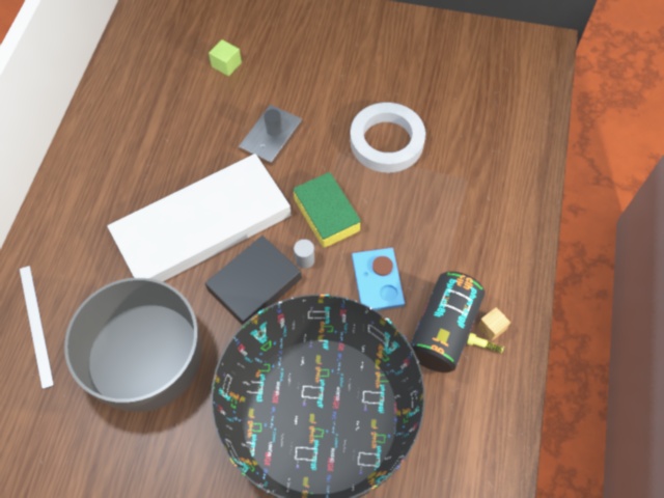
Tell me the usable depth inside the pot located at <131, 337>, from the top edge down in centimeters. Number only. 7
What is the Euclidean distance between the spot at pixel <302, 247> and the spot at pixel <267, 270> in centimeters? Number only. 6
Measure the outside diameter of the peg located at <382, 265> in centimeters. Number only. 3
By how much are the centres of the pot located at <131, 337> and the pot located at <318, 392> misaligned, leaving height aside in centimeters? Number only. 25
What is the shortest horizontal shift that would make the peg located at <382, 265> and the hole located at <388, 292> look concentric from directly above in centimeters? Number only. 4
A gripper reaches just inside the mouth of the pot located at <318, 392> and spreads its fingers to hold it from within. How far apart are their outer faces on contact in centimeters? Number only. 25
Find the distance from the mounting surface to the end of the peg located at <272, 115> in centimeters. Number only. 4
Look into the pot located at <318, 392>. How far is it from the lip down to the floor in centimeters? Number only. 10
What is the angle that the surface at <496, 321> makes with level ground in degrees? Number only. 0
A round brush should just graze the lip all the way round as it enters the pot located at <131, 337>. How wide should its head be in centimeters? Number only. 16
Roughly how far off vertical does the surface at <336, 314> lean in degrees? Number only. 12
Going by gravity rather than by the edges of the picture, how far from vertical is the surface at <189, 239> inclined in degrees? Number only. 90
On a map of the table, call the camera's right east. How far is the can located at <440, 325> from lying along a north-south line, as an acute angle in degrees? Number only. 25
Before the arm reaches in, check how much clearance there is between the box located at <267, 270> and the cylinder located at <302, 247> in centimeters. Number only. 1
